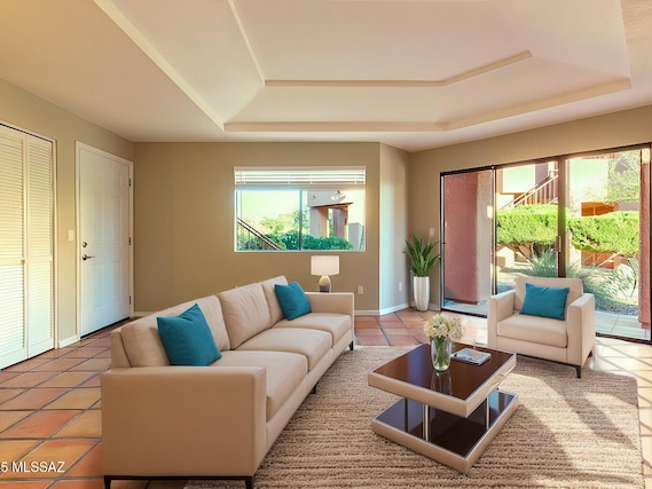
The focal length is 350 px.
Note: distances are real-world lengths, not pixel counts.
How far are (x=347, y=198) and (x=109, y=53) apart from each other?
3.45 metres

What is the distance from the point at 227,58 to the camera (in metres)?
3.26

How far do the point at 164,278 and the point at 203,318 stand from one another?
3.48 meters

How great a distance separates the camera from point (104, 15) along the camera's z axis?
7.64ft

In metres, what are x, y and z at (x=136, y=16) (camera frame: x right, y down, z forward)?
(-1.35, -1.63, 2.53)

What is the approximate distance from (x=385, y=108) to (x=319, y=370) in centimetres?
322

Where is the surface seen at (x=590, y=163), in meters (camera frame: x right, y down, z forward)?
(3.33, -1.02, 4.34)

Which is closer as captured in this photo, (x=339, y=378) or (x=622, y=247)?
(x=339, y=378)

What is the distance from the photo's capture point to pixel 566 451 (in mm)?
1968

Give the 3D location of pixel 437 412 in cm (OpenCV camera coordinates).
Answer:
(71, 107, 222)

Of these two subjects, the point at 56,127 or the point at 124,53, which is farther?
the point at 56,127

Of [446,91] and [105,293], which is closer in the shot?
[446,91]

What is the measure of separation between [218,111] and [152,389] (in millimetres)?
3601

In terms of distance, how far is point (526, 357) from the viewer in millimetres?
3408

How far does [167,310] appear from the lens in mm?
2274

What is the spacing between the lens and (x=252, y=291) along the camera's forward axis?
3171 mm

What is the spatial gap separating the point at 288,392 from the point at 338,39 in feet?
9.24

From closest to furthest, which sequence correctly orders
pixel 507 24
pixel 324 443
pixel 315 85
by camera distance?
pixel 324 443 < pixel 507 24 < pixel 315 85

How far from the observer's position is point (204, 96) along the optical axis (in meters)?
3.93

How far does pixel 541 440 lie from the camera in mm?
2067

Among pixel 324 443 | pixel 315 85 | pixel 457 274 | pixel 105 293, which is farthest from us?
pixel 457 274

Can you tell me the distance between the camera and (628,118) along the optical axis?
3.95m

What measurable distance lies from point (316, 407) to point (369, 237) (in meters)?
3.17
